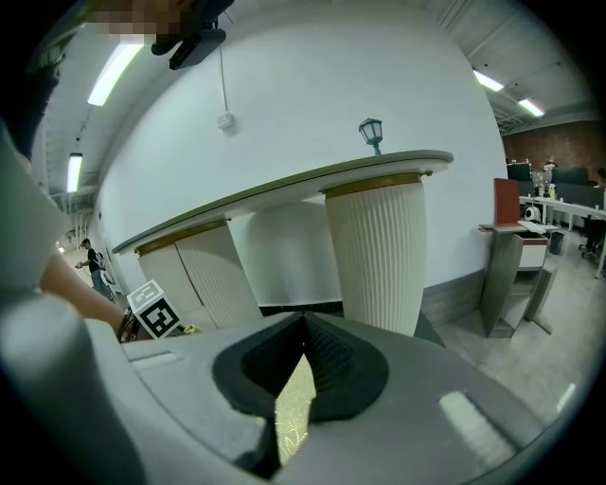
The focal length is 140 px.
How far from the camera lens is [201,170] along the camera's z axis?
730 millimetres

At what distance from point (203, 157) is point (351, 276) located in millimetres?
1033

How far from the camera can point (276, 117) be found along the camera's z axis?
60.1cm

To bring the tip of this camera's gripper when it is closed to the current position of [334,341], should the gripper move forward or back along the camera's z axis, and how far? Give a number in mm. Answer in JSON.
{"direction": "back", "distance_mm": 38}

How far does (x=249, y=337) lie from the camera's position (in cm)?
6.8

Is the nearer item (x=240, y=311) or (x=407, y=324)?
(x=407, y=324)

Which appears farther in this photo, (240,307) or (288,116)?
(288,116)

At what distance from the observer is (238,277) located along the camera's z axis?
1.772ft

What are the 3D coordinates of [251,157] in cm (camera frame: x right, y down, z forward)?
(-28.0, -45.5, 67.9)

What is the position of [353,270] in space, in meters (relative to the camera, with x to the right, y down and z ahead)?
(0.131, 0.073, 0.356)

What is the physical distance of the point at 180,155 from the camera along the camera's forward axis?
2.353ft

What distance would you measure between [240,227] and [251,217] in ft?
0.318

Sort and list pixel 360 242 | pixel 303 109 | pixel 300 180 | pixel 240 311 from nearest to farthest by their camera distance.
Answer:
pixel 300 180, pixel 360 242, pixel 240 311, pixel 303 109

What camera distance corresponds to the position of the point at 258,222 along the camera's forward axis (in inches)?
30.71

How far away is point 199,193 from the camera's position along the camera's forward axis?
777 millimetres

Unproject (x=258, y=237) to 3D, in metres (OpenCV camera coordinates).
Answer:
(-0.263, -0.029, 0.806)

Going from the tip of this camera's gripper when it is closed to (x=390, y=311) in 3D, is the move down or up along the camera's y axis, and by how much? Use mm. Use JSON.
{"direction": "down", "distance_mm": 134}

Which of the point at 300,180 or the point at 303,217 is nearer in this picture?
the point at 300,180

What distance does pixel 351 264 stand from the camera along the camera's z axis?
14.00 inches

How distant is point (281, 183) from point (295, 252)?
586 millimetres

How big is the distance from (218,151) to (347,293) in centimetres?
98.1

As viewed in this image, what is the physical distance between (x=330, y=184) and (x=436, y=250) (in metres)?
0.868

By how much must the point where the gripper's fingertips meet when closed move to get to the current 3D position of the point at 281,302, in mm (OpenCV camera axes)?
(-139, 353, 805)

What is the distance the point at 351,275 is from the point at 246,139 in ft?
2.736

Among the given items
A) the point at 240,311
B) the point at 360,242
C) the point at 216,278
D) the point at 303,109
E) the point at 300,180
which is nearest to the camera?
the point at 300,180

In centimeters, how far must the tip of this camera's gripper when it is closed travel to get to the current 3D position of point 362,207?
25.2

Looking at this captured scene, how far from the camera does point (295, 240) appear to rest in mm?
778
